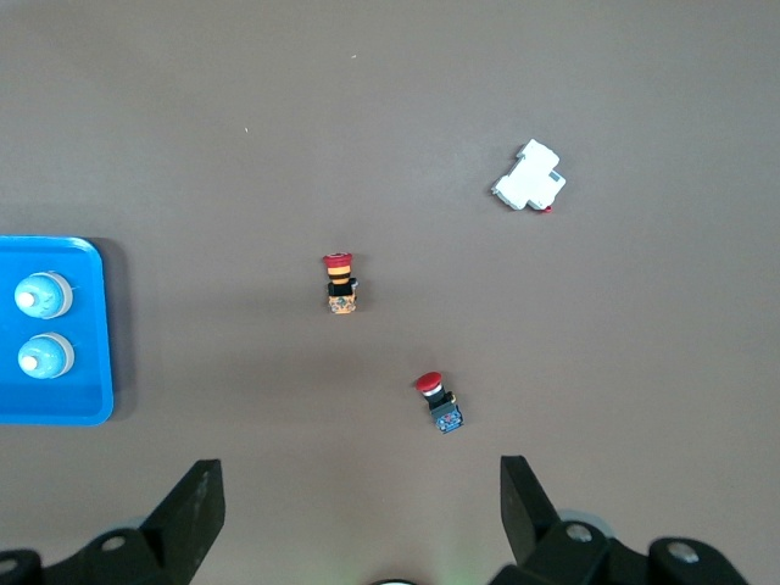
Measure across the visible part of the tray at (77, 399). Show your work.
Physical size ~ 26.3 cm
Edges: (56, 237), (56, 424)
Size in the image = 424 - 237 = 187 px
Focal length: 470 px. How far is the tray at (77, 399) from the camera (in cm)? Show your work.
Depth = focal length * physical size / size in the image = 470 * 26.3 / 187 = 66.1 cm
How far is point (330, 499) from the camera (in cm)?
69.5
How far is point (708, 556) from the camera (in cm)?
9.4
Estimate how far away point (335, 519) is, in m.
0.700
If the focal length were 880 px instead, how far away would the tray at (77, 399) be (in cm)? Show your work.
Depth = focal length * physical size / size in the image = 880 * 26.3 / 187 = 123.8 cm
